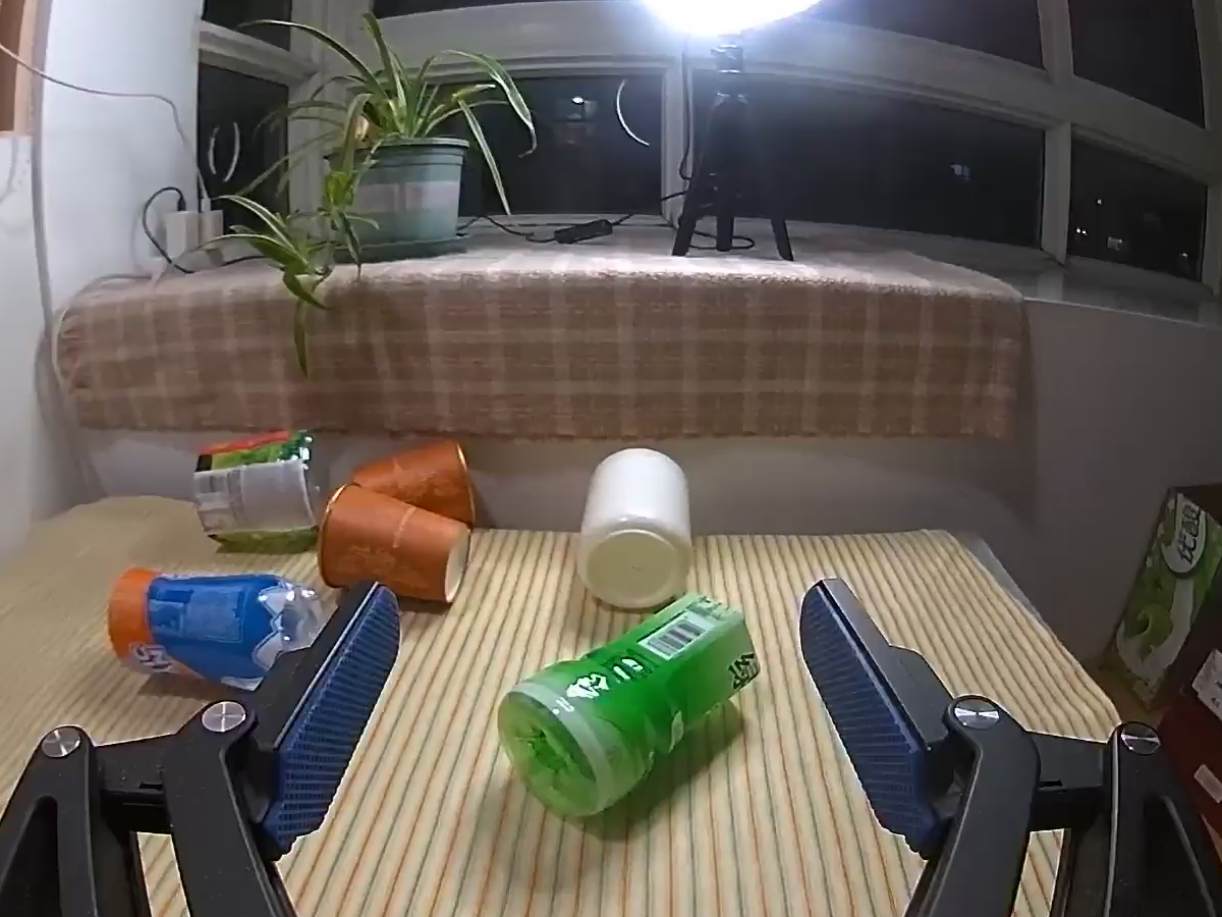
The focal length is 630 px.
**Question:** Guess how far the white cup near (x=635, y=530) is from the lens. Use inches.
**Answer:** 13.9 inches

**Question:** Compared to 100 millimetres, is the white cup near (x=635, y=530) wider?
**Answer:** No

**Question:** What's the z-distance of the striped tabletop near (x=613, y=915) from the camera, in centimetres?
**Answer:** 18.5 centimetres

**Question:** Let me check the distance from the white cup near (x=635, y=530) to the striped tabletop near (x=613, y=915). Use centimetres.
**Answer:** 21.2 centimetres

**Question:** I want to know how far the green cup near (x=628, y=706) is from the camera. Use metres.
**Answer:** 0.230 metres

